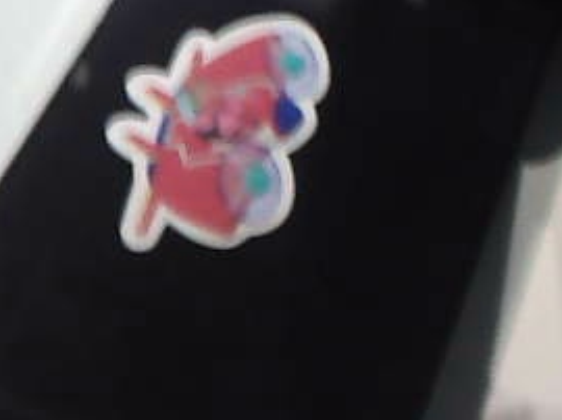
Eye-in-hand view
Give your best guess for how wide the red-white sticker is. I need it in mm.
35
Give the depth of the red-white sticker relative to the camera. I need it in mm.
163
